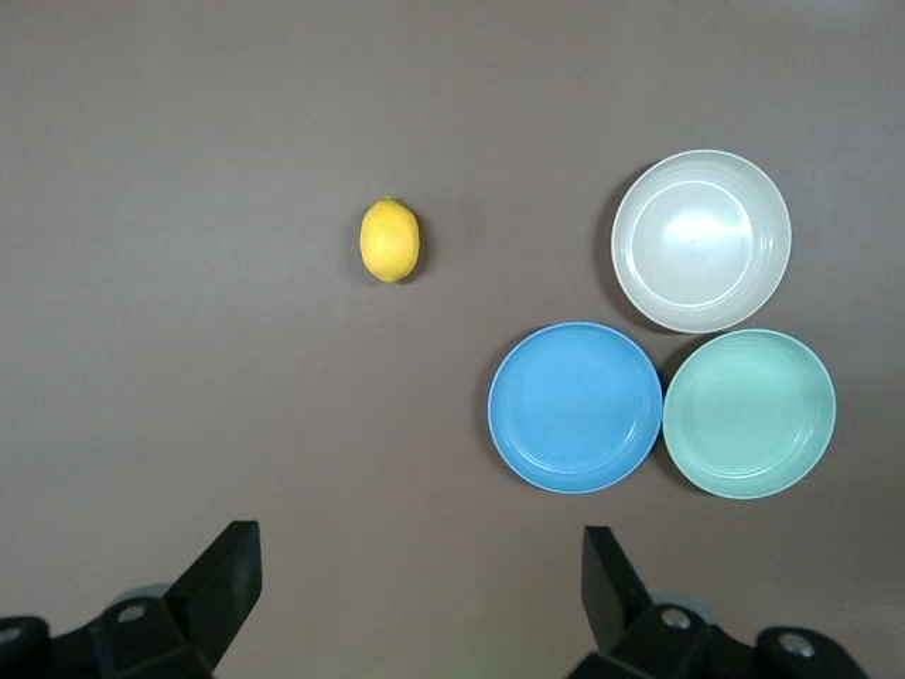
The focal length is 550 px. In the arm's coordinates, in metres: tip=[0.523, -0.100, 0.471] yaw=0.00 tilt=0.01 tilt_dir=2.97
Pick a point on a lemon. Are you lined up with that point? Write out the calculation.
Lemon: at (388, 241)
Where the gripper would land: (453, 364)
Error right in the image ~ -0.063 m
Error up in the image ~ 0.137 m
Image right, in the arm's axes = (cos(yaw), sin(yaw)) = (cos(0.00), sin(0.00)) = (1.000, 0.000)
Image up, in the arm's axes = (-sin(yaw), cos(yaw)) = (0.000, 1.000)
Move = error right * image right + error up * image up = -0.063 * (1.000, 0.000) + 0.137 * (0.000, 1.000) = (-0.063, 0.137) m
Target = tip + move = (0.523, -0.100) + (-0.063, 0.137) = (0.460, 0.037) m
Distance to move = sqrt((-0.063)**2 + 0.137**2) = 0.151 m
Lined up (within 0.02 m)? 0.151 >= 0.02, so no
